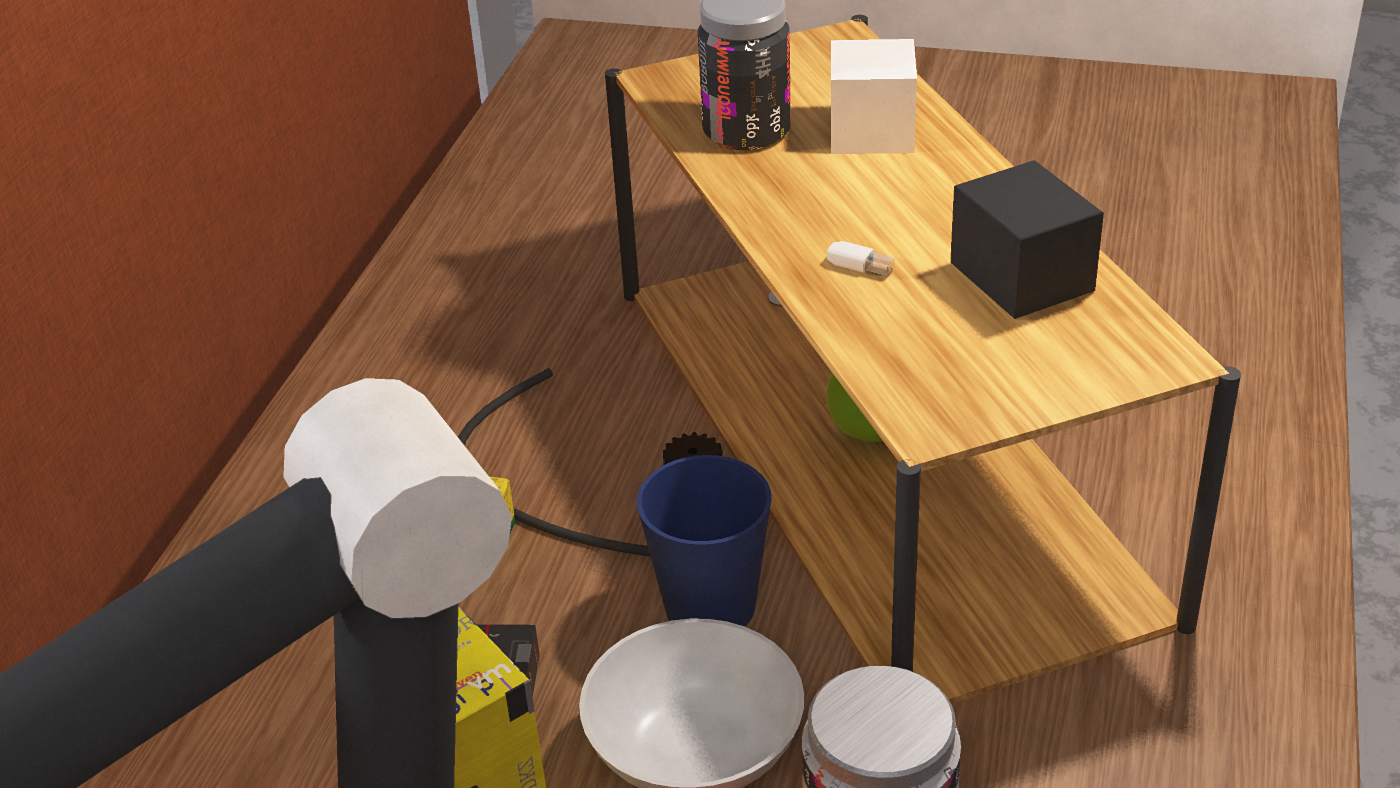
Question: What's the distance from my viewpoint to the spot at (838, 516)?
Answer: 124.4 cm

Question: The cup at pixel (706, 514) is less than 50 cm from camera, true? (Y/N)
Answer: N

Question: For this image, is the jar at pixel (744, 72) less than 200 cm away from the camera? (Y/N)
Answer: Y

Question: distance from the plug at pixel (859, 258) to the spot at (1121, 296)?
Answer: 16.1 cm

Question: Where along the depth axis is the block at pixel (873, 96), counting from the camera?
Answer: 121.1 cm

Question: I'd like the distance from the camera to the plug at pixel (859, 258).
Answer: 111.7 cm

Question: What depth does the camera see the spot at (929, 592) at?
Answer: 118.1 cm

